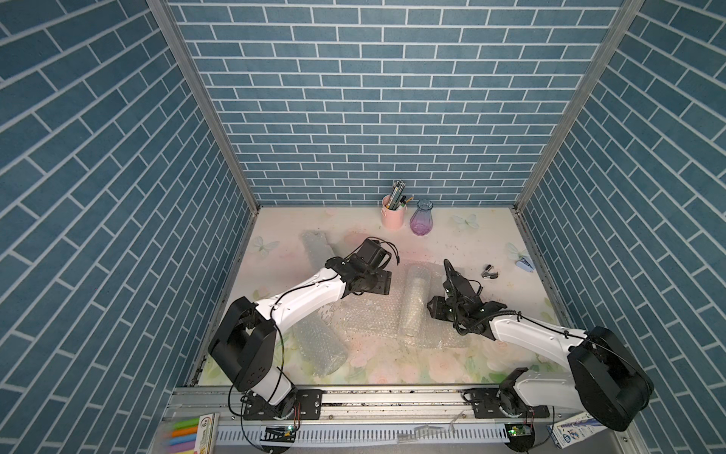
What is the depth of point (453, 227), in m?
1.177
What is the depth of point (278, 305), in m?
0.481
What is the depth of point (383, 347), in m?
0.856
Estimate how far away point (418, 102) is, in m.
0.913
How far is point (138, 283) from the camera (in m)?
0.658
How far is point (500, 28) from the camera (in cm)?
75.9
